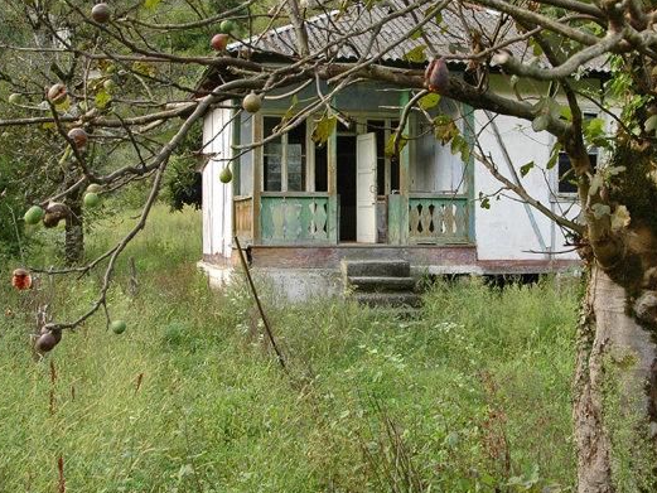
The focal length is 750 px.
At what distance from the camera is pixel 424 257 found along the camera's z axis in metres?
8.70

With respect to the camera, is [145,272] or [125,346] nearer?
[125,346]

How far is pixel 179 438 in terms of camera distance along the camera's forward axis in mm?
3612

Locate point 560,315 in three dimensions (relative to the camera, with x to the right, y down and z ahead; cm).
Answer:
(202, 60, 646)

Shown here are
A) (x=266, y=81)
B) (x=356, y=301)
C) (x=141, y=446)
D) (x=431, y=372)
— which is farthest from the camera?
(x=356, y=301)

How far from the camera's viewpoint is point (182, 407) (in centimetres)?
396

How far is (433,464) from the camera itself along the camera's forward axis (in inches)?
113

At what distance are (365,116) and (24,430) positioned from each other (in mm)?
6991

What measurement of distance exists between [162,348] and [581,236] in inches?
159

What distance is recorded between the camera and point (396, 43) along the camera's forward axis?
175cm

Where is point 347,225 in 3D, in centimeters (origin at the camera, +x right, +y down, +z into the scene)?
(28, -31, 1077)

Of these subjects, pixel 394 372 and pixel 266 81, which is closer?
pixel 266 81

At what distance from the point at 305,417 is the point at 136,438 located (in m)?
0.78

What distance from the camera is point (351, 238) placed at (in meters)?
10.8

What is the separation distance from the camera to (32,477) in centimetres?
292

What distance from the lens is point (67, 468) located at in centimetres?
314

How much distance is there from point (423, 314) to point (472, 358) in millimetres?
1750

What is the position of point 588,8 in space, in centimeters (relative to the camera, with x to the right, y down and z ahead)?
(44, -41, 124)

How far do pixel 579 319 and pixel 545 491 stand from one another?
1.84 feet

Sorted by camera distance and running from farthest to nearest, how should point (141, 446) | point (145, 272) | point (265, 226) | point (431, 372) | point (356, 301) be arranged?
point (145, 272)
point (265, 226)
point (356, 301)
point (431, 372)
point (141, 446)

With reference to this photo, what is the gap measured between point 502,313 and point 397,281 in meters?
1.62

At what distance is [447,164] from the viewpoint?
9.62 m
